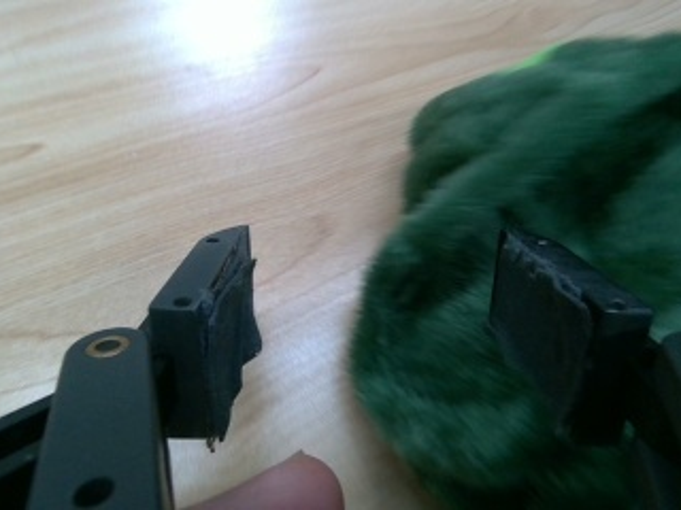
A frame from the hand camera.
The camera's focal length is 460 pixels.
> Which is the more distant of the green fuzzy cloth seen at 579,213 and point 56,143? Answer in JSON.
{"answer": "point 56,143"}
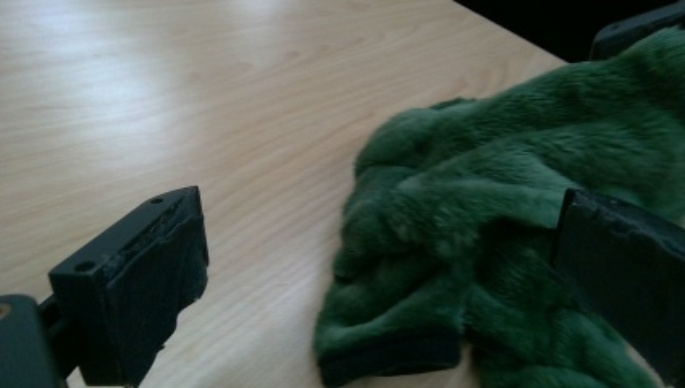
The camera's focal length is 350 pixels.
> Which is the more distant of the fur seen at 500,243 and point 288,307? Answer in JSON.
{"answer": "point 288,307"}
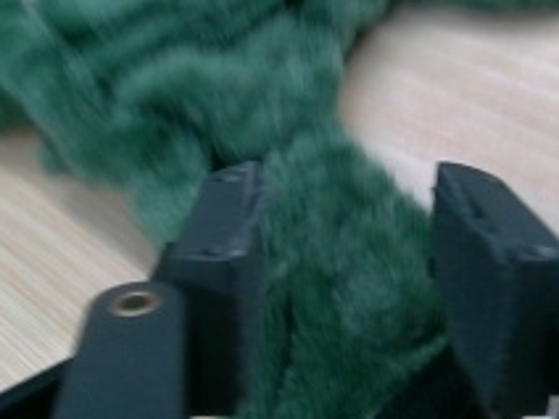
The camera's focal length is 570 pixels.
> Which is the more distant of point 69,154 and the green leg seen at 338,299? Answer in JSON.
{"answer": "point 69,154"}
